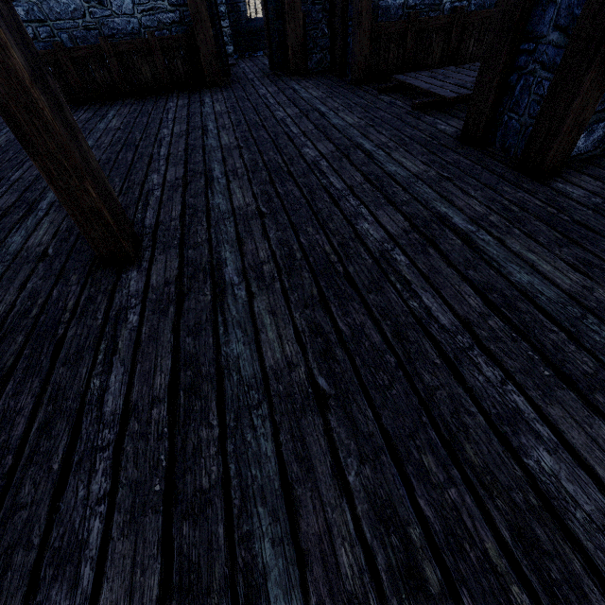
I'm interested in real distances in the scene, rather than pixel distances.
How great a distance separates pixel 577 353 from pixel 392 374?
102cm

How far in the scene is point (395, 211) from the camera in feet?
9.28

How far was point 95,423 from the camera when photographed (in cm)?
158

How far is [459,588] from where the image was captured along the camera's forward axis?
106 centimetres

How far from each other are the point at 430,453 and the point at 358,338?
2.30 ft

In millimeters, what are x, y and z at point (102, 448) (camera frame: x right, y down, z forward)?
(-986, 720, 1491)

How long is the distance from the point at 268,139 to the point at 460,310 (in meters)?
3.86

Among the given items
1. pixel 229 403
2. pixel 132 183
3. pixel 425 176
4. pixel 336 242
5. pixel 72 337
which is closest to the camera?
pixel 229 403

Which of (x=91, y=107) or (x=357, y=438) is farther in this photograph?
(x=91, y=107)

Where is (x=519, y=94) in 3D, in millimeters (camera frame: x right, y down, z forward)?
(2297, -2207, 3203)

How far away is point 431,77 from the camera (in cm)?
567

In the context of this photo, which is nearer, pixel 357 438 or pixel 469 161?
pixel 357 438

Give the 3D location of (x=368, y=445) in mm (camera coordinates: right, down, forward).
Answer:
(306, 667, 1409)

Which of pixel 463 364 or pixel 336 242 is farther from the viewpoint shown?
pixel 336 242

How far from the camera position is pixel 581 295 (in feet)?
6.40

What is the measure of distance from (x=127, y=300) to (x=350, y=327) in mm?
1642

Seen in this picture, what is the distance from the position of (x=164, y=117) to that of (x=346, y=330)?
613 cm

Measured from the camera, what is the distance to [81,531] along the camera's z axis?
4.13 ft

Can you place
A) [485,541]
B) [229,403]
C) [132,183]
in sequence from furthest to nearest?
[132,183]
[229,403]
[485,541]

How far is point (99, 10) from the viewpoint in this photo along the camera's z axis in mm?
6332

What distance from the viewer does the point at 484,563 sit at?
3.60 feet

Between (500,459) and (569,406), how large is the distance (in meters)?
0.49

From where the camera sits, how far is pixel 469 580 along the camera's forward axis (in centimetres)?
107
